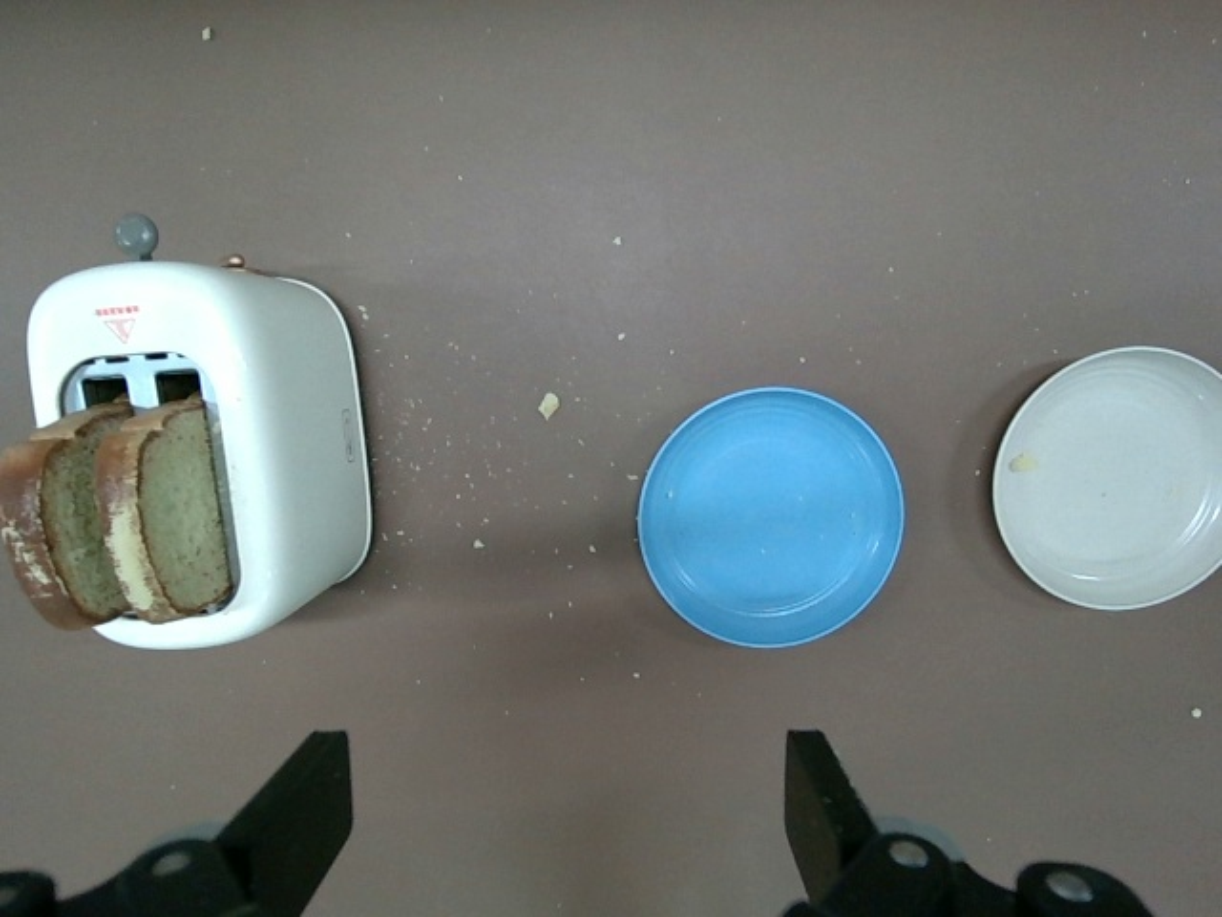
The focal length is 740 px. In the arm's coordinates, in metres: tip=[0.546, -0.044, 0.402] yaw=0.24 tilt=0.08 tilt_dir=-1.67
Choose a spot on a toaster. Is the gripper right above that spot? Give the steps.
Toaster: pixel (146, 329)
Where the gripper would land: (619, 458)
Offset right in the picture ≈ -0.252 m
Offset up in the picture ≈ 0.102 m
Picture right, in the arm's axes = (cos(yaw), sin(yaw)) = (cos(0.24), sin(0.24)) = (0.971, 0.238)
Picture up, in the arm's axes = (-sin(yaw), cos(yaw)) = (-0.238, 0.971)
Move = offset right × picture right + offset up × picture up = -0.252 × (0.971, 0.238) + 0.102 × (-0.238, 0.971) = (-0.269, 0.039) m
Target = tip + move = (0.546, -0.044) + (-0.269, 0.039) = (0.277, -0.005) m
Length of the move = √((-0.269)² + 0.039²) = 0.272 m
Lined up (within 0.02 m)? 0.272 ≥ 0.02, so no
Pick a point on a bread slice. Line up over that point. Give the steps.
Bread slice: pixel (48, 511)
Where the gripper would land: (619, 458)
Offset right in the picture ≈ -0.264 m
Offset up in the picture ≈ 0.016 m, ignoring height (the point only appears below the landing spot because of the viewpoint)
Picture right, in the arm's axes = (cos(yaw), sin(yaw)) = (cos(0.24), sin(0.24)) = (0.971, 0.238)
Picture up, in the arm's axes = (-sin(yaw), cos(yaw)) = (-0.238, 0.971)
Move = offset right × picture right + offset up × picture up = -0.264 × (0.971, 0.238) + 0.016 × (-0.238, 0.971) = (-0.260, -0.047) m
Target = tip + move = (0.546, -0.044) + (-0.260, -0.047) = (0.286, -0.091) m
Length of the move = √((-0.260)² + (-0.047)²) = 0.264 m
Already lined up (within 0.02 m)? 0.264 ≥ 0.02, so no
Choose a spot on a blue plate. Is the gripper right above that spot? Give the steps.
Blue plate: pixel (770, 524)
Where the gripper would land: (619, 458)
Offset right in the picture ≈ 0.117 m
Offset up in the picture ≈ -0.053 m
Picture right, in the arm's axes = (cos(yaw), sin(yaw)) = (cos(0.24), sin(0.24)) = (0.971, 0.238)
Picture up, in the arm's axes = (-sin(yaw), cos(yaw)) = (-0.238, 0.971)
Move = offset right × picture right + offset up × picture up = 0.117 × (0.971, 0.238) + (-0.053) × (-0.238, 0.971) = (0.126, -0.024) m
Target = tip + move = (0.546, -0.044) + (0.126, -0.024) = (0.672, -0.068) m
Length of the move = √(0.126² + (-0.024)²) = 0.128 m
Lined up (within 0.02 m)? 0.128 ≥ 0.02, so no
